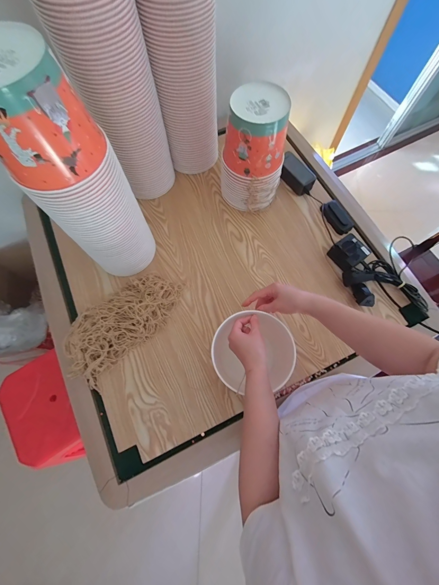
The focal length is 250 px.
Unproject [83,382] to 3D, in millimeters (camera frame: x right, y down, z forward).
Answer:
(-318, 211, 593)

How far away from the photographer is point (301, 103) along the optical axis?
1.293 m

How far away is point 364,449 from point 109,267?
61.6cm

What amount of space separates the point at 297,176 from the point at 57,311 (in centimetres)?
76.3

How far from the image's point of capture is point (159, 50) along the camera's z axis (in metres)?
0.526

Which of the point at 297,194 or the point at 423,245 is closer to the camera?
the point at 297,194

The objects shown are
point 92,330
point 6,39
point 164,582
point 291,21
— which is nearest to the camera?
point 6,39

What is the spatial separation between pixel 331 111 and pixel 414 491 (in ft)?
5.112

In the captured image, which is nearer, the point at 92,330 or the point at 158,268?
the point at 92,330

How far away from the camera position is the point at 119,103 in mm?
527

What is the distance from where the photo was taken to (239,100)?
542 mm

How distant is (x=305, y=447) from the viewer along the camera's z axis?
30.0 centimetres

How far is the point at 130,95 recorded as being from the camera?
1.706 feet

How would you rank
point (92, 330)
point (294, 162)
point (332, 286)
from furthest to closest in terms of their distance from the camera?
point (294, 162) > point (332, 286) > point (92, 330)

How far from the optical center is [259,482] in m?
0.357

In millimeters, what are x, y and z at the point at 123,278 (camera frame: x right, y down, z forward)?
(-262, -38, 690)

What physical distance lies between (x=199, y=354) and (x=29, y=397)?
526 mm

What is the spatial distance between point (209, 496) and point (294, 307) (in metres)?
1.243

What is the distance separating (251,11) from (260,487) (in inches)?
65.83

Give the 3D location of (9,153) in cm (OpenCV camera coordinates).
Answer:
(-27.8, -18.4, 33.5)

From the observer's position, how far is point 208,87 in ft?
1.991

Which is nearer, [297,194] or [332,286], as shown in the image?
[332,286]

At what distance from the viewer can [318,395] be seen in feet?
1.436
